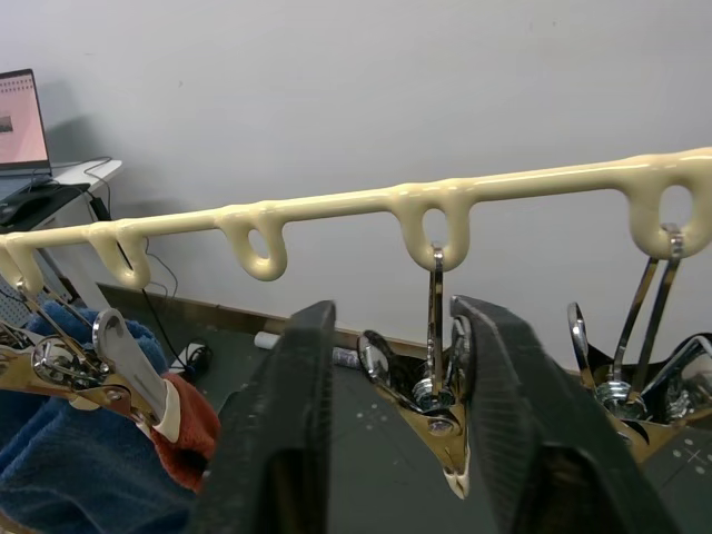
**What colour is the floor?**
Dark grey-green

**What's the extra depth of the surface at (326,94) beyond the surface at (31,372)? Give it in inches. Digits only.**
27

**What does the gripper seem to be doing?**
Reaching for a hanging clip

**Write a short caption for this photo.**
A gripper reaches toward a metal clip hanging from a looped rail, with cloth hanging from another clip on the left.

